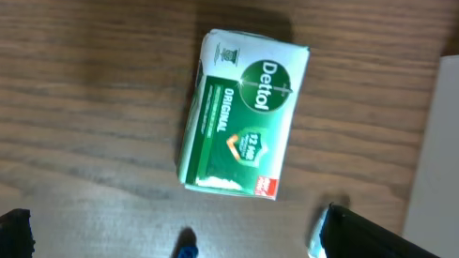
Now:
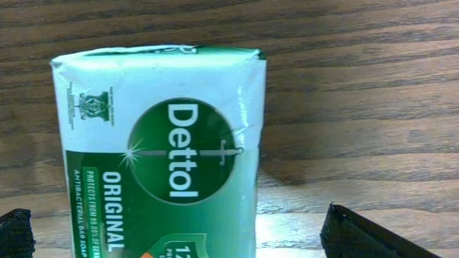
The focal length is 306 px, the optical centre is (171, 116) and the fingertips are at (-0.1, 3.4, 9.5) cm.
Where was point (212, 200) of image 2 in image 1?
[274, 113]
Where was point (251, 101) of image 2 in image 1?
[300, 69]
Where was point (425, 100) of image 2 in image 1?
[379, 97]
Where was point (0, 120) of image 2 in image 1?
[152, 60]
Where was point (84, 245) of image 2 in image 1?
[203, 126]
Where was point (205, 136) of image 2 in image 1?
[277, 80]
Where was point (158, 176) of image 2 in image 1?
[251, 95]
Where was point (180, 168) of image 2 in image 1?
[263, 93]
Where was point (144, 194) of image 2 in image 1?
[242, 103]
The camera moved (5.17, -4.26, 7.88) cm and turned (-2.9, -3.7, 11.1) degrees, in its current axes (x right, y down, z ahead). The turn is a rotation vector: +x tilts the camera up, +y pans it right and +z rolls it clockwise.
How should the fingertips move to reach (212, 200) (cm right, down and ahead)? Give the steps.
Match in image 1: (274, 113)
Lens distortion: small
Corrected for the turn = (274, 113) rotated by (2.9, 3.7, -11.1) degrees = (293, 75)
Parallax in y = 75 - 200 = -125 px
Pixels from centre = 75 - 116 = -41 px
Depth = (focal length * move down - pixels from centre * move ahead) / parallax = (306 * (-4.26) - (-41) * 7.88) / (-125) = (-1303.56 - (-323.08)) / (-125) = -980.48 / (-125) = 7.8 cm
Right of the camera = (x - centre x) * depth / focal length = (212 - 171) * 7.8 / 306 = 1.0 cm
Down from the camera = (y - centre y) * depth / focal length = (200 - 116) * 7.8 / 306 = 2.1 cm
From the fingertips = (right, down, depth) - fingertips = (1.0, 2.1, 7.8) - (-0.1, 3.4, 9.5) = (1.1, -1.3, -1.7) cm
Would the fingertips close on that exact spot? no
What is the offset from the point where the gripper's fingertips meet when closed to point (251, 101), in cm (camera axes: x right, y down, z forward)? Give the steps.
Match in image 1: (300, 69)
Lens distortion: small
Corrected for the turn = (300, 69) rotated by (2.9, 3.7, -11.1) degrees = (312, 24)
Parallax in y = 24 - 101 = -77 px
Pixels from centre = 24 - 116 = -92 px
Depth = (focal length * move down - pixels from centre * move ahead) / parallax = (306 * (-4.26) - (-92) * 7.88) / (-77) = (-1303.56 - (-724.96)) / (-77) = -578.6 / (-77) = 7.5 cm
Right of the camera = (x - centre x) * depth / focal length = (251 - 171) * 7.5 / 306 = 2.0 cm
Down from the camera = (y - centre y) * depth / focal length = (101 - 116) * 7.5 / 306 = -0.4 cm
From the fingertips = (right, down, depth) - fingertips = (2.0, -0.4, 7.5) - (-0.1, 3.4, 9.5) = (2.1, -3.8, -2.0) cm
Would the fingertips close on that exact spot? no
